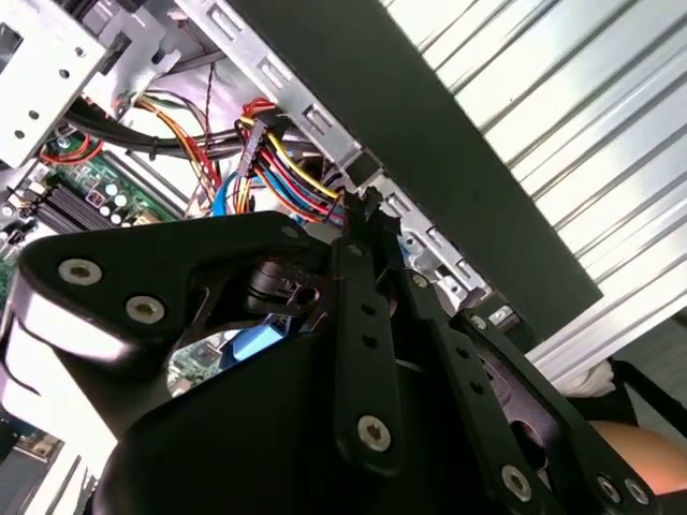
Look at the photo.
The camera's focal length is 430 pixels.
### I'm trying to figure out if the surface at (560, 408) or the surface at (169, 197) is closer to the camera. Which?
the surface at (560, 408)

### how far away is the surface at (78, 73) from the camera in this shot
around 0.152 m

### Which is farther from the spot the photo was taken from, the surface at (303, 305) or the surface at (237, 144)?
the surface at (237, 144)

